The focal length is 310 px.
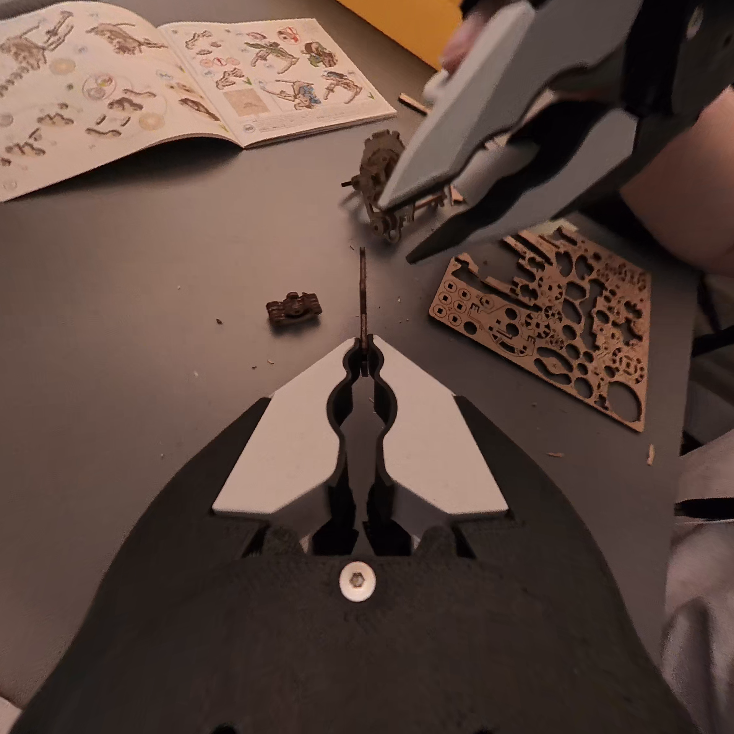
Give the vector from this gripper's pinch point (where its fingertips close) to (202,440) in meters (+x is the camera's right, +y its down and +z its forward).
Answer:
(-0.084, 0.052, 0.005)

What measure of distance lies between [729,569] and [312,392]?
0.332 metres

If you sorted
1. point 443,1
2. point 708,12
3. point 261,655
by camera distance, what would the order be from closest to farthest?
point 261,655 < point 708,12 < point 443,1

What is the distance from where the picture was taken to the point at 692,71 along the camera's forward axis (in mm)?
113

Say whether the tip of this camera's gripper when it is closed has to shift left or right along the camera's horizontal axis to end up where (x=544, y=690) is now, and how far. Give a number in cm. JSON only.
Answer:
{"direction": "right", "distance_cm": 2.3}

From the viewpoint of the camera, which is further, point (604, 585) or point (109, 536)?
point (109, 536)

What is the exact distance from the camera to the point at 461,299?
0.225m

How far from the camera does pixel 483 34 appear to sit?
0.097 meters

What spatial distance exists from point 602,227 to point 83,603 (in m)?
0.458

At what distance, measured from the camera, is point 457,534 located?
2.41 inches

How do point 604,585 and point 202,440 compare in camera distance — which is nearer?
point 604,585

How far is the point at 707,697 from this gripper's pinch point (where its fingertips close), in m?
0.328

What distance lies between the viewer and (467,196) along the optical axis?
0.151 metres

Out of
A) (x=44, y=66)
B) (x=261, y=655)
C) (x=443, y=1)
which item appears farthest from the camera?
(x=443, y=1)

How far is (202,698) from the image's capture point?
0.129ft

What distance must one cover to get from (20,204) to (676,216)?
0.487 metres

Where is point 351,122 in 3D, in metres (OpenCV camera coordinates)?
(-0.013, -0.213, 0.269)

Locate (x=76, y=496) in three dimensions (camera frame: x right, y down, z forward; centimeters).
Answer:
(-13.0, 5.8, 13.8)

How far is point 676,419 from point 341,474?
298 millimetres

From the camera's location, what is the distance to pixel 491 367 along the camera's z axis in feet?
0.710

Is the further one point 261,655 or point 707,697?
point 707,697

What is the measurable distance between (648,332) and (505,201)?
9.08 inches

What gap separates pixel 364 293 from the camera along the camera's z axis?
0.149m

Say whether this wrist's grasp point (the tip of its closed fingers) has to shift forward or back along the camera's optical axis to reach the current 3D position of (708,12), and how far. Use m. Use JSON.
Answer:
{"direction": "back", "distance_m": 0.051}

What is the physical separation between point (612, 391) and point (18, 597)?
13.86 inches

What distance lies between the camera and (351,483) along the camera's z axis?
0.550 ft

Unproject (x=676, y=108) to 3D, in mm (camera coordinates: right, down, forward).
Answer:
(121, -101, 120)
